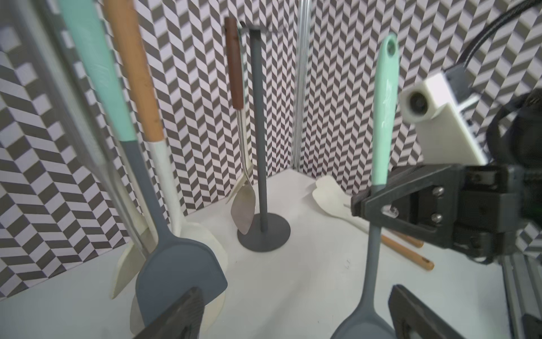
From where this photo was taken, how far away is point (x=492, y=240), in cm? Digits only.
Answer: 14.2
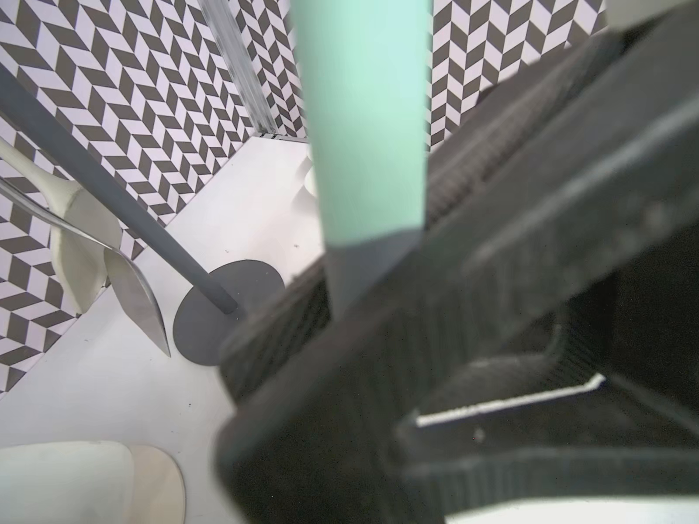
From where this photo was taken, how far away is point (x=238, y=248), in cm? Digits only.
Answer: 43.0
